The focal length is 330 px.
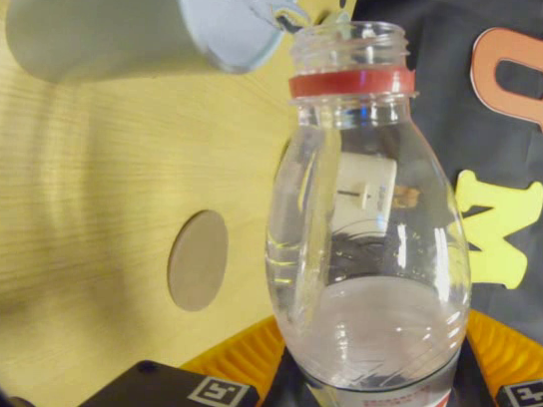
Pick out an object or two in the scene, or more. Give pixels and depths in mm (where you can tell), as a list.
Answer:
- bottle (368, 229): 80 mm
- bench (60, 209)
- coaster (198, 260): 379 mm

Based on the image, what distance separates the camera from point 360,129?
0.264ft

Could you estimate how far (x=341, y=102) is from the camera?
0.080 m

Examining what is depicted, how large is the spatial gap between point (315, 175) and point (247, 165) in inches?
14.97

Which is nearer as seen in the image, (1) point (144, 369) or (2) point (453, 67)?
(1) point (144, 369)

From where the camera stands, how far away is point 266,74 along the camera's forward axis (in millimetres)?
442

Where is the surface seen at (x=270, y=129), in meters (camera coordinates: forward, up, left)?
(0.500, 0.130, 0.006)

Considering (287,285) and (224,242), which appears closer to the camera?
(287,285)

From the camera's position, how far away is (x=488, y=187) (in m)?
0.709

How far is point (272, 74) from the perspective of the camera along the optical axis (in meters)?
0.458

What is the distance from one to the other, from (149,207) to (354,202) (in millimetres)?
252

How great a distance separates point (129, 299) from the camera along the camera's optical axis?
271mm

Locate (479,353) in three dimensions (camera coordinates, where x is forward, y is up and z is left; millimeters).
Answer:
(84, -62, -65)

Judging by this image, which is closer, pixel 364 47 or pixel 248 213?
pixel 364 47

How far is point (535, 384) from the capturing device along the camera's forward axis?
54mm

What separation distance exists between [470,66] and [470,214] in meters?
0.467

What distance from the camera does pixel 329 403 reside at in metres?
0.104

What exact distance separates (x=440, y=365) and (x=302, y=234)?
0.217ft
